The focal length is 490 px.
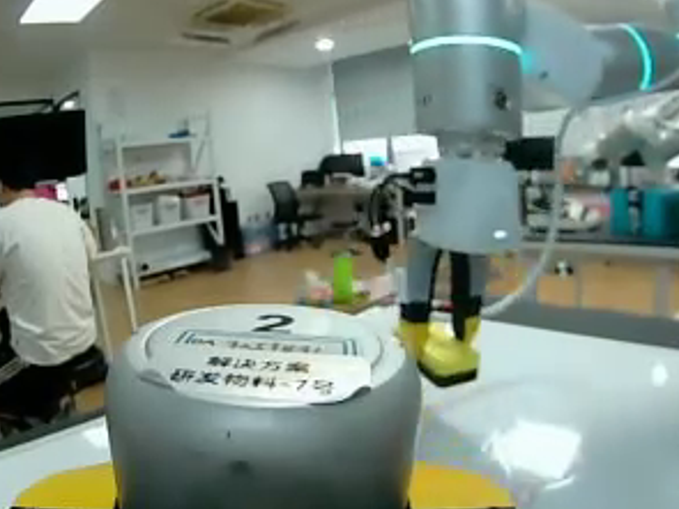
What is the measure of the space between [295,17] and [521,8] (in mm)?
4716

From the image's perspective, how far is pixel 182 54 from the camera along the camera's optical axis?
5.087 metres

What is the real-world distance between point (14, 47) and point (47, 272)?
3775 millimetres

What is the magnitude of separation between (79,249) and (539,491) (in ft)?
5.602

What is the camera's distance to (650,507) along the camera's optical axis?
0.298 meters

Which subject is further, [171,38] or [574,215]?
[171,38]

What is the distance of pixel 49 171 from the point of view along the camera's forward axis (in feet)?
6.931

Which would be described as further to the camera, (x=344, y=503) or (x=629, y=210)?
(x=629, y=210)

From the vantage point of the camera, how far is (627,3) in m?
3.712

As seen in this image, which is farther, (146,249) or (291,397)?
(146,249)

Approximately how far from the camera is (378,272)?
455.7cm

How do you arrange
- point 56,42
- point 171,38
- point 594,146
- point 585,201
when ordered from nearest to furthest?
1. point 594,146
2. point 585,201
3. point 56,42
4. point 171,38

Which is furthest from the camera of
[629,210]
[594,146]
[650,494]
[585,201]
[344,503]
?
[585,201]

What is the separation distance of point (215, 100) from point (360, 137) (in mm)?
1901

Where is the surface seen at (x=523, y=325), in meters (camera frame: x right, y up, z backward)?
(0.298, -0.113, -0.741)

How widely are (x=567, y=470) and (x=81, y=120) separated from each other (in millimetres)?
2528

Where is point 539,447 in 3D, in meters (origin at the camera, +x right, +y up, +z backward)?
(0.198, -0.183, -0.417)

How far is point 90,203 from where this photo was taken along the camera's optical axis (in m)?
4.612

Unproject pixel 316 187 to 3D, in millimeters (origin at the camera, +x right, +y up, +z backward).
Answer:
(-276, 820, -5964)

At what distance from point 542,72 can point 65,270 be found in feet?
5.289

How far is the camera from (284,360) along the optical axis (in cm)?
7.5

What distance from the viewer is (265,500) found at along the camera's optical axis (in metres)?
0.061

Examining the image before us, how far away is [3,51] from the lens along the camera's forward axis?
12.236ft
